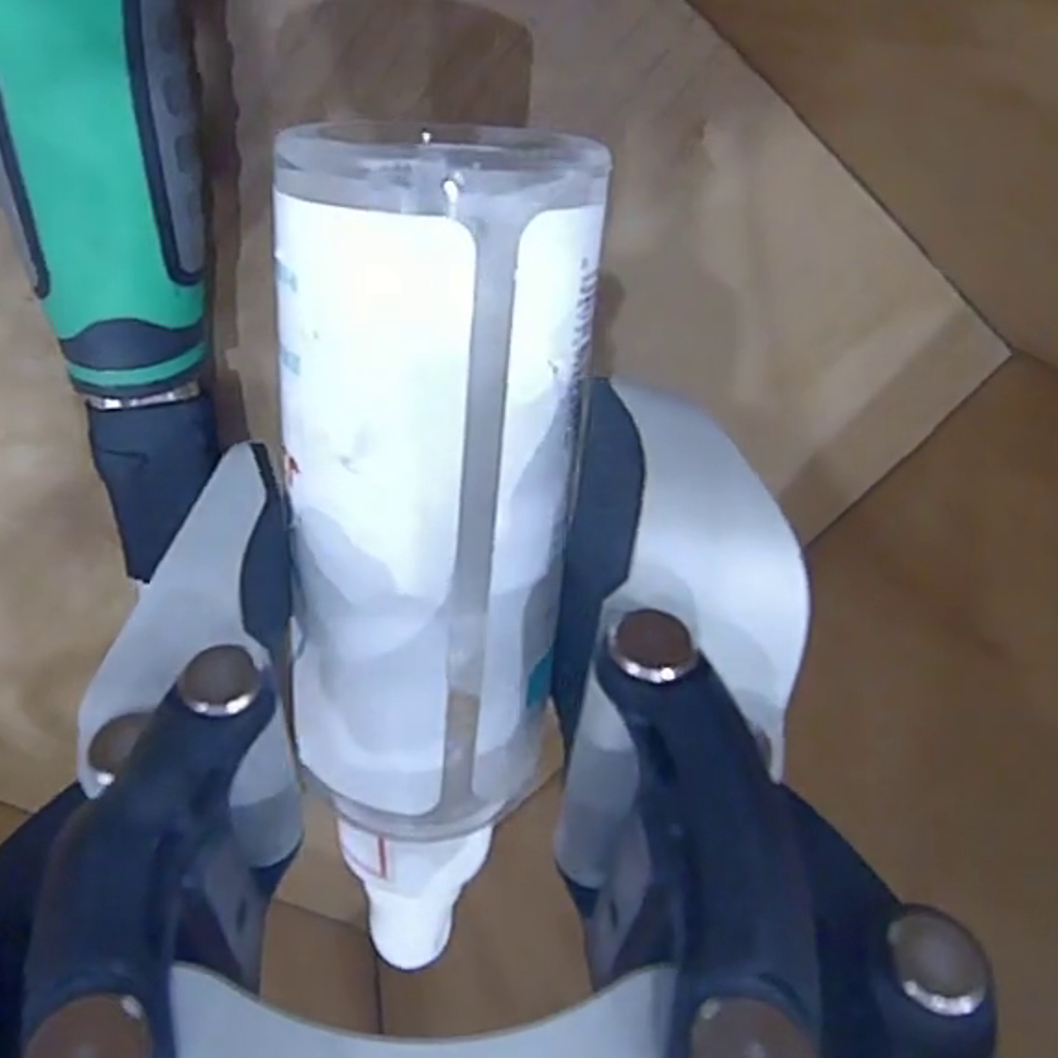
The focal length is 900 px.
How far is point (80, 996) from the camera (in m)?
0.062
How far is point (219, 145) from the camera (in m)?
0.137
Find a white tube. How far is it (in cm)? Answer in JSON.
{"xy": [437, 259], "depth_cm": 9.1}
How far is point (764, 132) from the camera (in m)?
0.148
